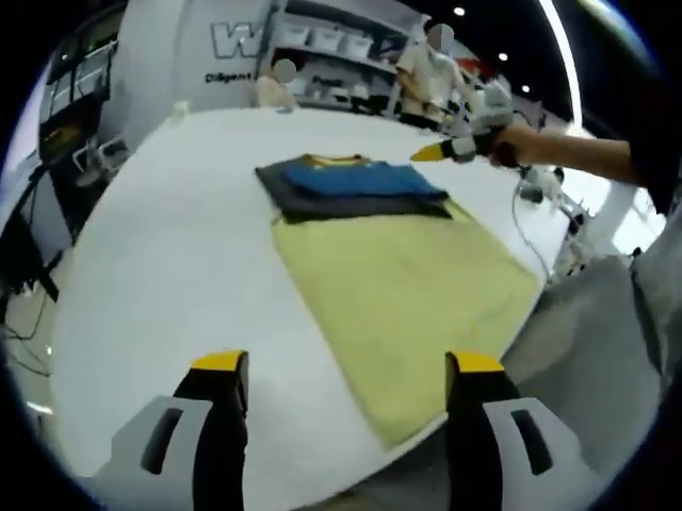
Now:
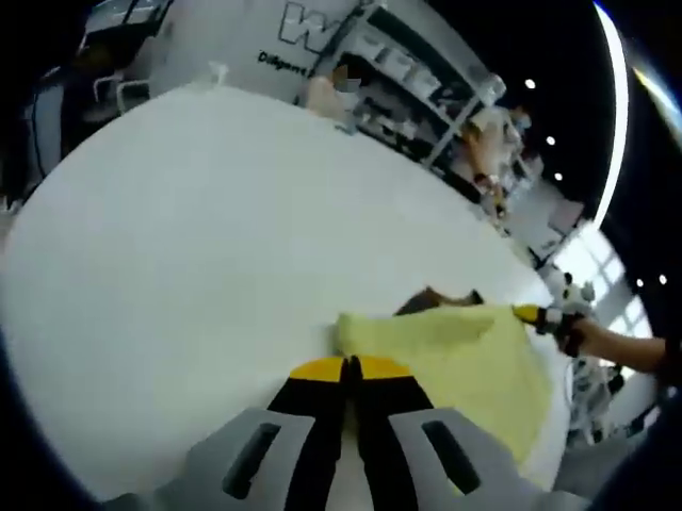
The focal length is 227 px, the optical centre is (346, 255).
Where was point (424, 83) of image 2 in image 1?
[358, 46]
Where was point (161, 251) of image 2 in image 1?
[188, 177]
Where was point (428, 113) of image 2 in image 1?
[374, 70]
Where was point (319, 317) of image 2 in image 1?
[252, 177]
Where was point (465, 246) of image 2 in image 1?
[386, 150]
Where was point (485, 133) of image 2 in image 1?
[414, 69]
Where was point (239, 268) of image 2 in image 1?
[220, 173]
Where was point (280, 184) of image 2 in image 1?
[237, 148]
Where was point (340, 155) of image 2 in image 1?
[278, 127]
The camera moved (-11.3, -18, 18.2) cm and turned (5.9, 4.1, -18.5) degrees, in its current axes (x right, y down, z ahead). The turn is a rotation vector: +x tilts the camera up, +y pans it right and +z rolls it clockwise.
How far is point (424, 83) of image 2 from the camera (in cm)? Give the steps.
Same point in image 1: (358, 46)
Lens distortion: too large to triangulate
Depth ≈ 165.7 cm
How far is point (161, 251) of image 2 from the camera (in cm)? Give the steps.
Same point in image 1: (188, 177)
Lens distortion: too large to triangulate
Depth ≈ 11.2 cm
